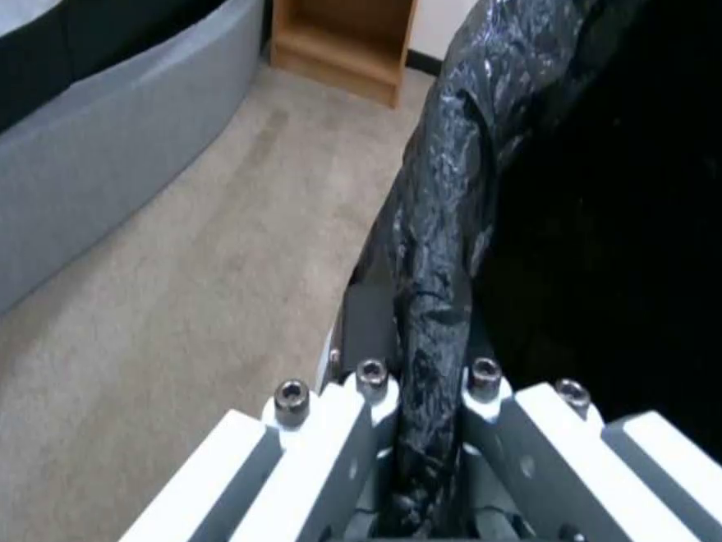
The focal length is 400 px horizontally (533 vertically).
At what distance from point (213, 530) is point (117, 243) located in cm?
71.9

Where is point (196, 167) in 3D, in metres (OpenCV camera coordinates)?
(-0.341, -0.161, 0.842)

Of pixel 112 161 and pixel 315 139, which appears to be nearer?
pixel 112 161

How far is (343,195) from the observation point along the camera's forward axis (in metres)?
0.896

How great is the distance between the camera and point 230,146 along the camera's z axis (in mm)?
915

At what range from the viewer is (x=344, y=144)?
3.390 feet

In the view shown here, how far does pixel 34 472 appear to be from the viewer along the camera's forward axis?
44.8 centimetres

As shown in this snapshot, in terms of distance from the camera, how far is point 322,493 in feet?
0.228

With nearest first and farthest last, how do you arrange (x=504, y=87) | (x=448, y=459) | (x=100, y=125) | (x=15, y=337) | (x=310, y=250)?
1. (x=448, y=459)
2. (x=504, y=87)
3. (x=15, y=337)
4. (x=100, y=125)
5. (x=310, y=250)

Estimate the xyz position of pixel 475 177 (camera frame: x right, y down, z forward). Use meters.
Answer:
(0.031, -0.019, 0.109)

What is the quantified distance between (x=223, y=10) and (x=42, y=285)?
1.861 ft

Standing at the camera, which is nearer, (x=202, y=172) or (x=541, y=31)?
(x=541, y=31)

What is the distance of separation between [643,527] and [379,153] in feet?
3.345

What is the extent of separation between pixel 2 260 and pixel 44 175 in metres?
0.097

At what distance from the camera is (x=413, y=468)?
93 mm

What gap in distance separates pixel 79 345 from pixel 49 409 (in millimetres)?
78

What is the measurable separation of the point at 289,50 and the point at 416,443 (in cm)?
124.0

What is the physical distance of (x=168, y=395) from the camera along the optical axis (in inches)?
21.09

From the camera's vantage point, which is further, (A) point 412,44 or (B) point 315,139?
(A) point 412,44

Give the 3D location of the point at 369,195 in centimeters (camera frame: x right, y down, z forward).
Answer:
(2.0, -12.9, 91.9)

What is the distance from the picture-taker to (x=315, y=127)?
3.449 ft

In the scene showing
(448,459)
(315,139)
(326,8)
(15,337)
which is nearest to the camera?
(448,459)

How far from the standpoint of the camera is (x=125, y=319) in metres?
0.590
